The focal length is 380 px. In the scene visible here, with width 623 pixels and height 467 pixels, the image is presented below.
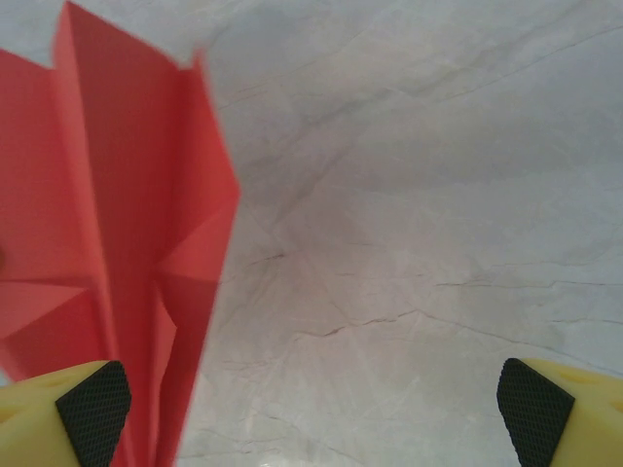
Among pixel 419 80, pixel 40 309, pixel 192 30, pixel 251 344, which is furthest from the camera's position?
pixel 192 30

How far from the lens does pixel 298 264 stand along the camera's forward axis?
0.223m

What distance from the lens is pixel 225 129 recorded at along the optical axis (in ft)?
0.853

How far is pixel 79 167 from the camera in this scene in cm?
15.4

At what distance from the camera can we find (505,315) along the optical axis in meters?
0.174

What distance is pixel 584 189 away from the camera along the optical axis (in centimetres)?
16.8

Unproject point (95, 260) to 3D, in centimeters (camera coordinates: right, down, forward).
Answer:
(-8.3, 1.0, 14.9)

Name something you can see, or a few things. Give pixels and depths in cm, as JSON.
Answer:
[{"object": "plane", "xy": [117, 224], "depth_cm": 15.3}]

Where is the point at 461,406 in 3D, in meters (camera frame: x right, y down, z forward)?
(0.072, 0.080, 0.176)

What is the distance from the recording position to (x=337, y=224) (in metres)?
0.216

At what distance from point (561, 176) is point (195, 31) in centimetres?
26.3

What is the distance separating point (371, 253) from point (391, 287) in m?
0.021

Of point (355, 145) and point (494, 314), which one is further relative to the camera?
point (355, 145)

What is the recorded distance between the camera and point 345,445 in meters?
0.196

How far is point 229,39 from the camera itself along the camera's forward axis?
0.271 metres

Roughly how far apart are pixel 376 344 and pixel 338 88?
149 mm

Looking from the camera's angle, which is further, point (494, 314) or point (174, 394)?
point (494, 314)

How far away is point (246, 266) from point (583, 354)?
17.5cm
